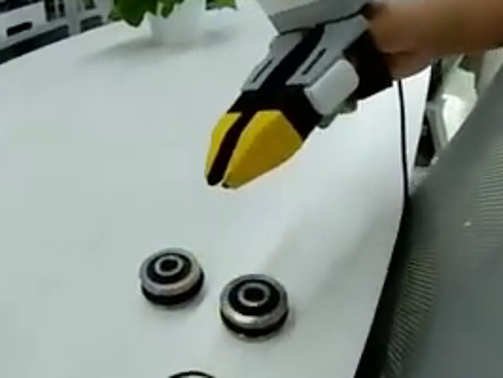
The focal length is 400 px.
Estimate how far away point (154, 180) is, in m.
0.392
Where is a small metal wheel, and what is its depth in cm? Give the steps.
Pixel: (173, 276)
Edges: (140, 277), (203, 277)
Size in pixels = 203 - 140 = 63 px
Actual size ≈ 4.3 cm
Depth = focal length · actual size / size in pixels = 400 · 4.3 / 63 = 27.3 cm
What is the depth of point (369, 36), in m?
0.232
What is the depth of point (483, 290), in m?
0.205
